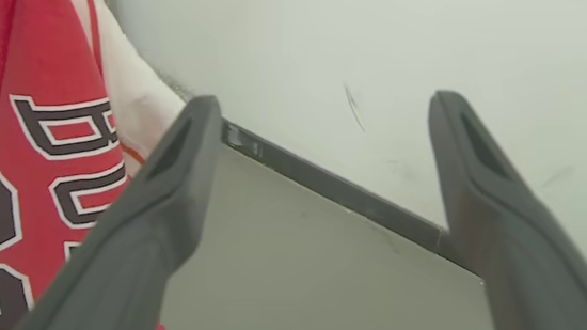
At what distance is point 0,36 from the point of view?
21.7cm

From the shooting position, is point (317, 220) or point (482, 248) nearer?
point (482, 248)

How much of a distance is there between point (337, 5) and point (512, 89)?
236 millimetres

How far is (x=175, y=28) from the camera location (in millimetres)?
843

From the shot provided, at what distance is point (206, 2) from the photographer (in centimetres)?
77.9

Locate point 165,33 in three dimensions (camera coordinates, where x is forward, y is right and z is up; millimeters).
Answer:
(862, -214, 220)

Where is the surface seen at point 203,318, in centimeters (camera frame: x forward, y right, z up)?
(68.5, -11.2, -18.9)

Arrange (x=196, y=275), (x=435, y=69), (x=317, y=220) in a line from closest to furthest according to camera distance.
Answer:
(x=435, y=69)
(x=196, y=275)
(x=317, y=220)

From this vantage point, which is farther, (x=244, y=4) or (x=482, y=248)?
(x=244, y=4)

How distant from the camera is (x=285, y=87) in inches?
30.67

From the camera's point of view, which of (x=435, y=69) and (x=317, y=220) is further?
(x=317, y=220)

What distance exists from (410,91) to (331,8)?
0.148 m

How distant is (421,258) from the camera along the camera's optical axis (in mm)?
793

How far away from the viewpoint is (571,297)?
0.069 meters

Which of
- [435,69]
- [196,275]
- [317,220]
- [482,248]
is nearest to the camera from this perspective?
[482,248]

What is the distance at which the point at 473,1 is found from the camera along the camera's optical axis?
56.1 centimetres

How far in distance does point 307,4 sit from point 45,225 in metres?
0.512

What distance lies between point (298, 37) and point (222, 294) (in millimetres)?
357

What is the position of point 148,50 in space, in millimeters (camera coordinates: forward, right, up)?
(906, -253, 200)

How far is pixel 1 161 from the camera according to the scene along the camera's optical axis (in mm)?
240

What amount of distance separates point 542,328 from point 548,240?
1.4 cm

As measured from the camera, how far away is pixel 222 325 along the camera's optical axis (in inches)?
26.85

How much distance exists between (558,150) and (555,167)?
2.4cm
